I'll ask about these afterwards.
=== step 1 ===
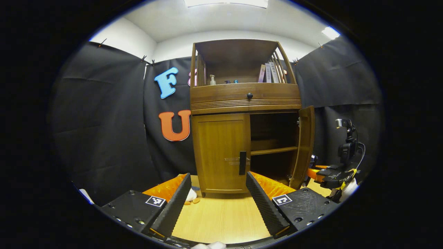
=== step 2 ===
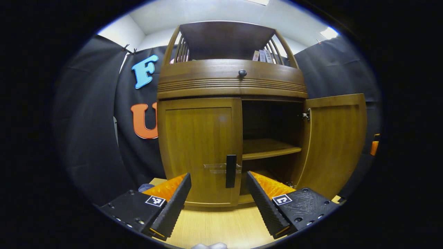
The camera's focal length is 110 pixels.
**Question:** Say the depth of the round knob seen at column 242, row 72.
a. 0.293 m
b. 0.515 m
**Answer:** a.

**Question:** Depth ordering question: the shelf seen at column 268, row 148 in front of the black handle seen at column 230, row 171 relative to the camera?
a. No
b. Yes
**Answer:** a.

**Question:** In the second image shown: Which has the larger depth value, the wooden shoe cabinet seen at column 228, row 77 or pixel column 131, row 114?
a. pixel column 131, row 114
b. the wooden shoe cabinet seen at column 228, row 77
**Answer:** a.

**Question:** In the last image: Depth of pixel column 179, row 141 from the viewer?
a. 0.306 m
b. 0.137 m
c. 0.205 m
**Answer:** a.

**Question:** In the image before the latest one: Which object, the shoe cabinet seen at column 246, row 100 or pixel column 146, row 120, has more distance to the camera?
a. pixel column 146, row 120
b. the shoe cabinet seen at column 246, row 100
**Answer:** a.

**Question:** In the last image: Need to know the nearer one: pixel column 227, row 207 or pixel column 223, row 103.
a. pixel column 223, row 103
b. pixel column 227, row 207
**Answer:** a.

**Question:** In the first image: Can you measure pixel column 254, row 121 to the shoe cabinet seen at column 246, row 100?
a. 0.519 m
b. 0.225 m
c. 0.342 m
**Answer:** c.

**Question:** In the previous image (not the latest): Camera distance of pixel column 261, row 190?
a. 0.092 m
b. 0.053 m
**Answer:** a.

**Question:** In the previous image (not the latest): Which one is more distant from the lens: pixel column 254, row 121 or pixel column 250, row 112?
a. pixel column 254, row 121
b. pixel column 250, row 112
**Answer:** a.

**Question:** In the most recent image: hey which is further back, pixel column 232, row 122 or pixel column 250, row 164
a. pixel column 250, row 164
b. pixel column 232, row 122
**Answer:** a.

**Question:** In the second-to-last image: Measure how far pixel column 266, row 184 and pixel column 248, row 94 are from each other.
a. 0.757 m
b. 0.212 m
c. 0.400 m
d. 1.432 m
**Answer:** c.

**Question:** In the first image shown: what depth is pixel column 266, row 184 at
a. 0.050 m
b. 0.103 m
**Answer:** b.

